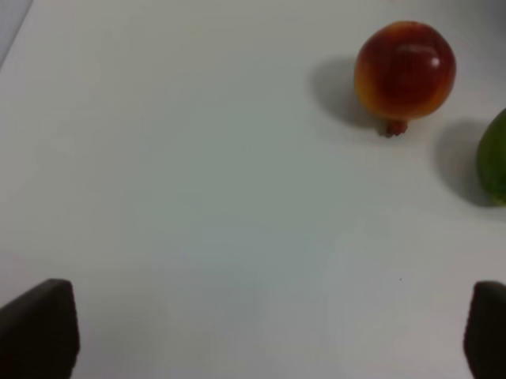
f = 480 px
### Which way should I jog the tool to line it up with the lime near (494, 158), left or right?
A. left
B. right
B

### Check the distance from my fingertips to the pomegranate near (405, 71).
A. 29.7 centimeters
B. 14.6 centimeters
A

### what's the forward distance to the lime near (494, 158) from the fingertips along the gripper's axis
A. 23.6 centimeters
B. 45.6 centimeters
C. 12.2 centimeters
A

